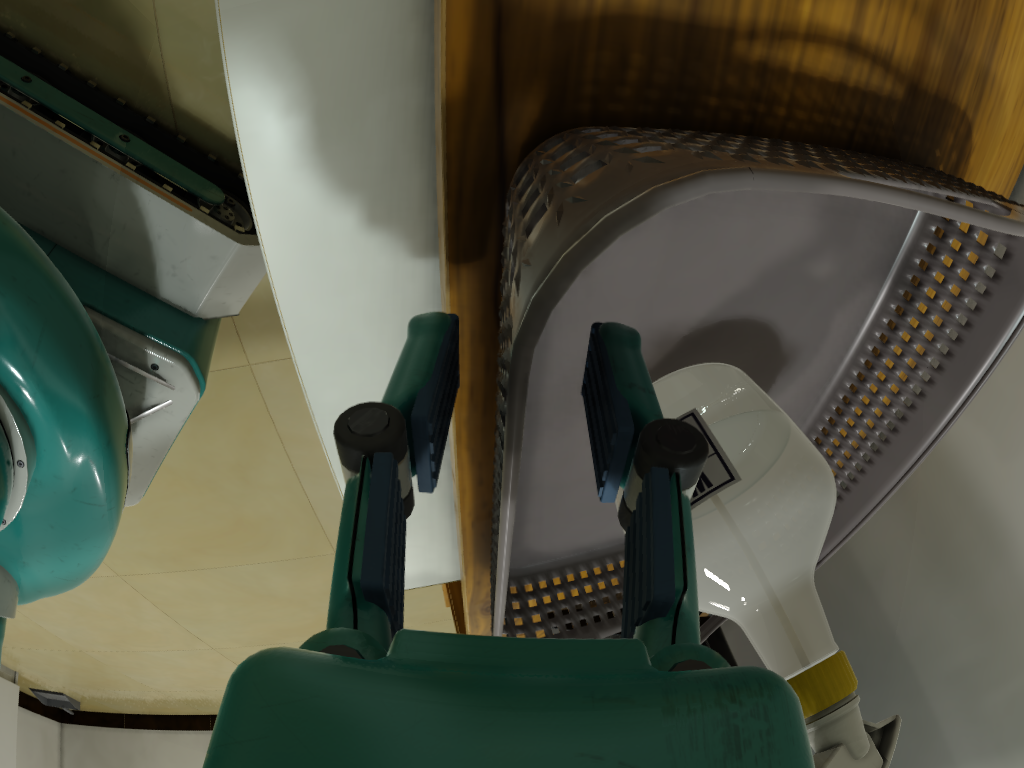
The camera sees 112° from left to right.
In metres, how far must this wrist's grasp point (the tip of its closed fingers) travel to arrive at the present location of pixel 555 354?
0.07

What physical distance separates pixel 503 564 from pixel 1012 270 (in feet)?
0.86

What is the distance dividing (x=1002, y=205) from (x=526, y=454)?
0.23 m

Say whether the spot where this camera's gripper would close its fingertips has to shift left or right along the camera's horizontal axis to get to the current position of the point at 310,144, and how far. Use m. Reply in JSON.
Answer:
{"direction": "left", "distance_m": 0.064}

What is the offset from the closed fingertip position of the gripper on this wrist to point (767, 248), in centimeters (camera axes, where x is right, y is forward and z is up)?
(10.3, 5.8, 5.6)

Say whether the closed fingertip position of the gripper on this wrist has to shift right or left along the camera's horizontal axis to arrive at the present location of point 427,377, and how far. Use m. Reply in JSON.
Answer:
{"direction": "left", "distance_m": 0.021}

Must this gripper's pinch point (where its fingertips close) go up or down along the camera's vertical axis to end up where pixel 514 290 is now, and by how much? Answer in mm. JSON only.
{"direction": "up", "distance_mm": 20}

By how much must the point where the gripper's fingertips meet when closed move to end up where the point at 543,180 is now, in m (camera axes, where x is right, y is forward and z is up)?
(0.005, -0.021, 0.047)

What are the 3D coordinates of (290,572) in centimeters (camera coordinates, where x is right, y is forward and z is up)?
(-54.1, 114.7, -46.0)

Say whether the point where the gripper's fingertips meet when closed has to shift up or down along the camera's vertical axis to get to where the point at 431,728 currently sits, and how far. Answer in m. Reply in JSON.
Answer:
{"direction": "down", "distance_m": 0.035}

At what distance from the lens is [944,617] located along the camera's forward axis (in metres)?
0.30

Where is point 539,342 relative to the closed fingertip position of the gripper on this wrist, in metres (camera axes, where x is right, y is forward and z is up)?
(0.008, 0.064, 0.016)

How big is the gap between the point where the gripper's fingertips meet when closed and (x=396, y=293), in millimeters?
78

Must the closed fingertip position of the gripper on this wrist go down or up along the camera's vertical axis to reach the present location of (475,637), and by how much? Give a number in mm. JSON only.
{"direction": "down", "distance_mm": 31}

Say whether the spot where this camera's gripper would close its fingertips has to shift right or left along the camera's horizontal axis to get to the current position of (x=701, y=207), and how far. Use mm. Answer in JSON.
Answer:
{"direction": "right", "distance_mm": 65}

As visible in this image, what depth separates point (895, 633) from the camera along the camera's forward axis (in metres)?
0.35

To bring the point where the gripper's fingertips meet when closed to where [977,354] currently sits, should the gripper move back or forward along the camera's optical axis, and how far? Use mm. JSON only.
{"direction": "forward", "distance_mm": 55}

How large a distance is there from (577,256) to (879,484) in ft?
0.99

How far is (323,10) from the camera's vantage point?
0.11 meters

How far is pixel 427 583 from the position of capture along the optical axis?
1.236 ft
